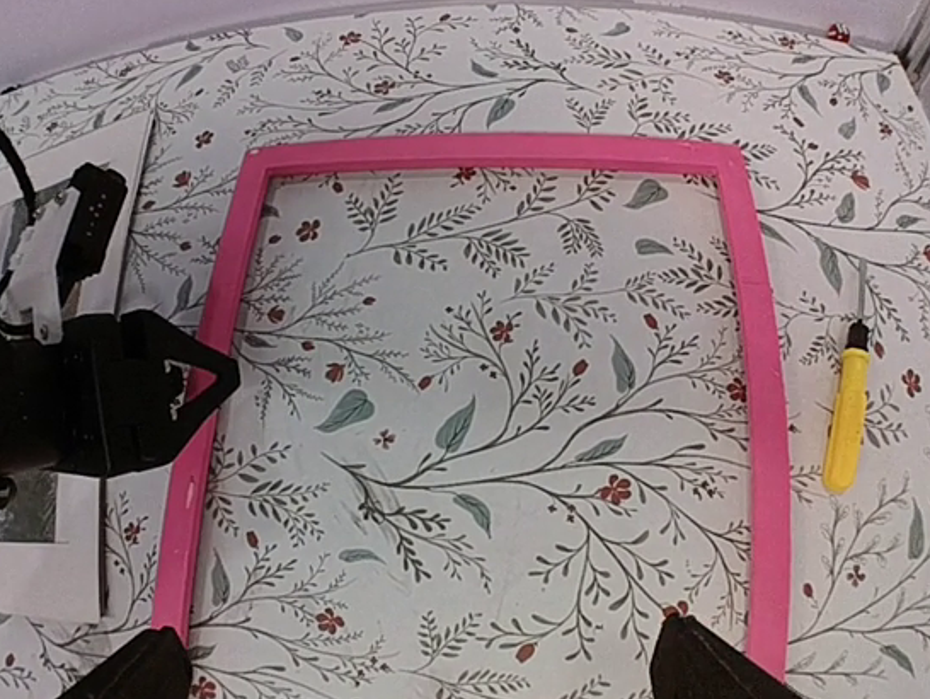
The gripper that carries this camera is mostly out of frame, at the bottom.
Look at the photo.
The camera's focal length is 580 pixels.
Query: Would you say the screwdriver is left or right of the gripper?
Result: right
Query: What is the remaining forward travel for the fingers to reach the screwdriver in cm?
Result: 15.2
